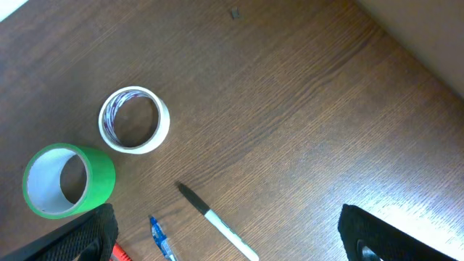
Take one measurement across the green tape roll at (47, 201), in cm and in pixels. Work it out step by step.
Physical span: about 8.3 cm
Edges: (68, 144), (68, 215)
Span in pixels = 215 - 144 = 71 px
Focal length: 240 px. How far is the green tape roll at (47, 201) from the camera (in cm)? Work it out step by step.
Depth = focal length * physical span / span in pixels = 240 * 8.3 / 71 = 28.1 cm
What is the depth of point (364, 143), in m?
0.304
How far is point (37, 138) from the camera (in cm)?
34.4
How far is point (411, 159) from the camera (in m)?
0.297
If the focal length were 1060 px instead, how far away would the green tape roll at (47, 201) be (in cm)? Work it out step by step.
Depth = focal length * physical span / span in pixels = 1060 * 8.3 / 71 = 123.9 cm
